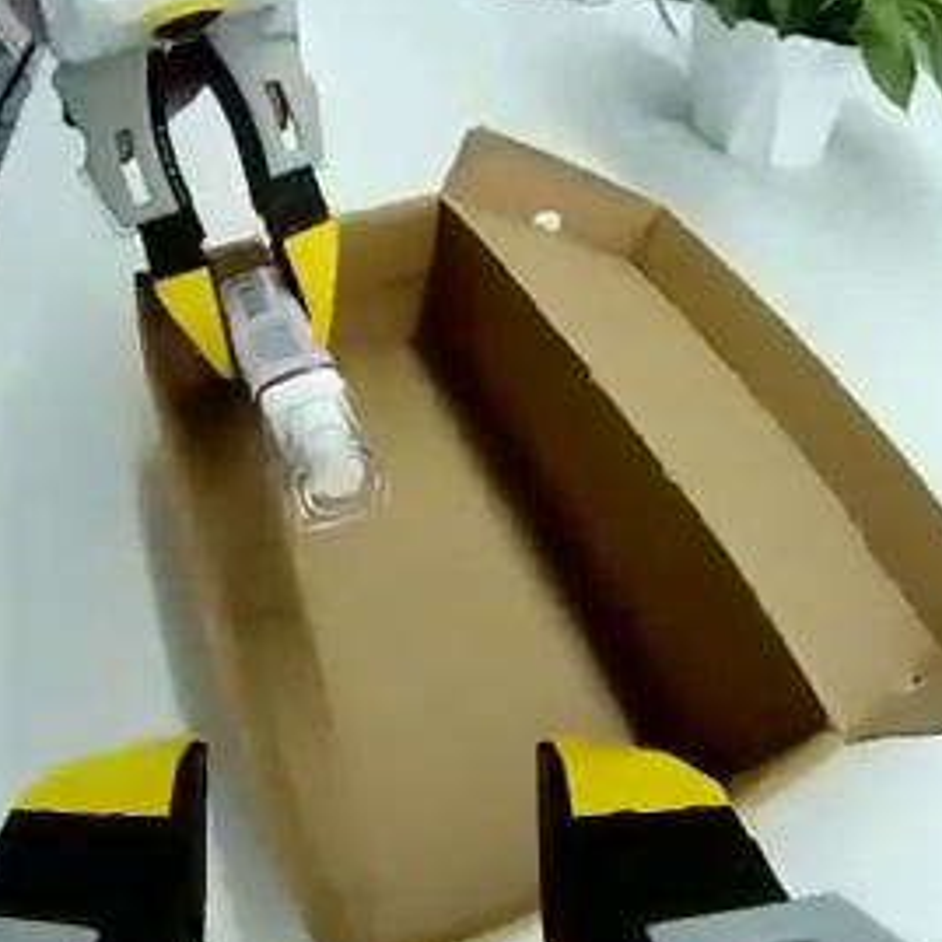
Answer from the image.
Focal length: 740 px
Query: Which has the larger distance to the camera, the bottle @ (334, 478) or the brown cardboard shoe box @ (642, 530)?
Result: When the bottle @ (334, 478) and the brown cardboard shoe box @ (642, 530) are compared by camera distance, the farther is the brown cardboard shoe box.
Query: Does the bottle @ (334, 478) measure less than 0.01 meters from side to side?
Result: no
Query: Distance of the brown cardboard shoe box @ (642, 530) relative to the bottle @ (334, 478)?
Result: Taking depth into account, the bottle @ (334, 478) and the brown cardboard shoe box @ (642, 530) are 12.1 centimeters apart.
